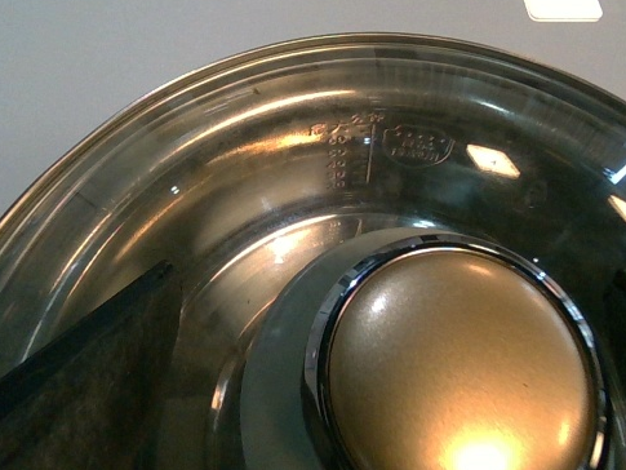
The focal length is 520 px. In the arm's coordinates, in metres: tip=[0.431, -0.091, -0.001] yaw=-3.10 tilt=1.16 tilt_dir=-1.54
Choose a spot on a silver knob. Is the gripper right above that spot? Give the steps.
Silver knob: at (461, 367)
Going straight down, the gripper lands at: (388, 282)
Error right in the image ≈ 0.007 m
Error up in the image ≈ -0.021 m
Image right, in the arm's axes = (cos(yaw), sin(yaw)) = (cos(-3.10), sin(-3.10)) = (-0.999, -0.042)
Image up, in the arm's axes = (-sin(yaw), cos(yaw)) = (0.042, -0.999)
Move = error right · image right + error up · image up = 0.007 · (-0.999, -0.042) + (-0.021) · (0.042, -0.999) = (-0.008, 0.021) m
Goal = tip + move = (0.431, -0.091) + (-0.008, 0.021) = (0.423, -0.070) m
Distance to move = √((-0.008)² + 0.021²) = 0.022 m
Lined up (within 0.02 m)? 0.022 ≥ 0.02, so no
